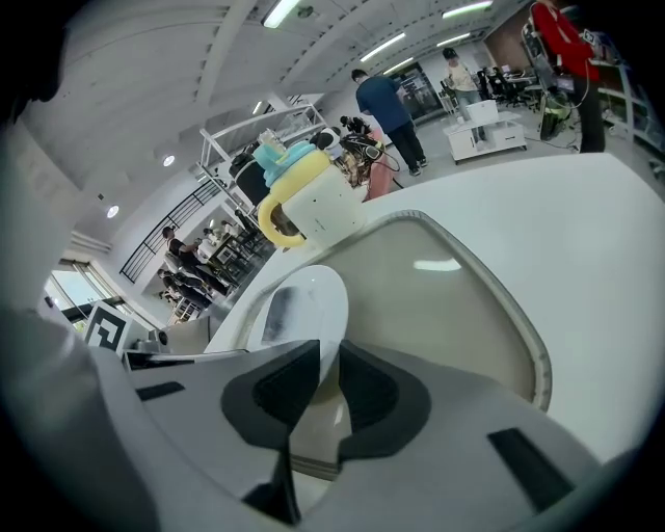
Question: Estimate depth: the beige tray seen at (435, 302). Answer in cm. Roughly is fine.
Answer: 10 cm

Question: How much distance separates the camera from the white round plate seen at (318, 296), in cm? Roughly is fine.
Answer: 14 cm

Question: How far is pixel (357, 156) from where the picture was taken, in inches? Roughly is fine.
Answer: 53 in

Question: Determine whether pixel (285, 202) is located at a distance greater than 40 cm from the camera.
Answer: no

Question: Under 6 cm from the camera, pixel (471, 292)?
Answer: no

